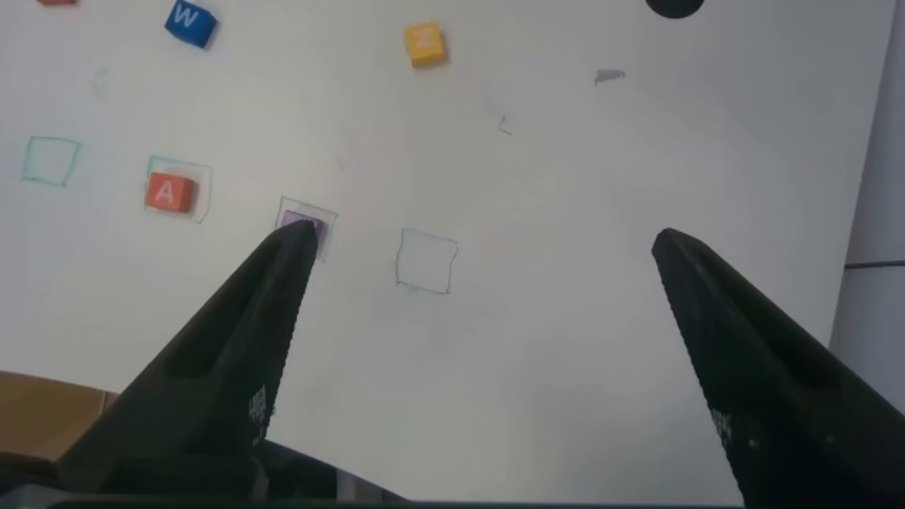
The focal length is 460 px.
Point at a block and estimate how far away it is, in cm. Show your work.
Location: (426, 47)
Endpoints: (407, 48), (441, 39)
Span in the image = √((441 − 407)² + (48 − 39)²) = 35 px
True span ≈ 3.1 cm
Depth = focal length × true span ÷ span in the image = 460 × 3.1 ÷ 35 = 40.7 cm
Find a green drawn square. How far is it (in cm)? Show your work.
Location: (51, 153)
Endpoints: (46, 183), (55, 137)
Span in the image = √((55 − 46)² + (183 − 137)²) = 47 px
True span ≈ 4.2 cm
Depth = focal length × true span ÷ span in the image = 460 × 4.2 ÷ 47 = 41.1 cm
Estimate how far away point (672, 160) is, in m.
0.407
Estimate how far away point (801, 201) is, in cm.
40.5
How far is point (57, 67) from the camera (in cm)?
40.9
